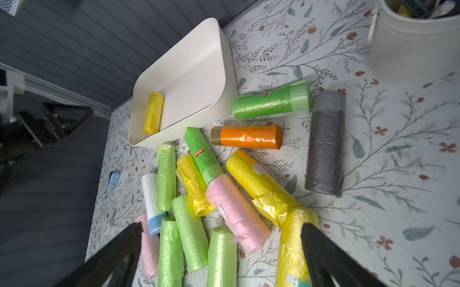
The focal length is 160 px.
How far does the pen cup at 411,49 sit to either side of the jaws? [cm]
It comes to 21.4 centimeters to the right.
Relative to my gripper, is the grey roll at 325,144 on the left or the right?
For the grey roll at 325,144, it's right.
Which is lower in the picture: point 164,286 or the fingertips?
Point 164,286 is lower in the picture.
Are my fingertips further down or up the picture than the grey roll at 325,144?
The fingertips are further down in the picture.
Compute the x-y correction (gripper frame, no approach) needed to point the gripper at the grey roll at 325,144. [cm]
Shift 15.1 centimeters to the right and 2.3 centimeters down.
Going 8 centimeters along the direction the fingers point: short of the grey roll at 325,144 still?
yes
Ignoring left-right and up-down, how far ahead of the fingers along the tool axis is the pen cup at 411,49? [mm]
Something like 147 millimeters.
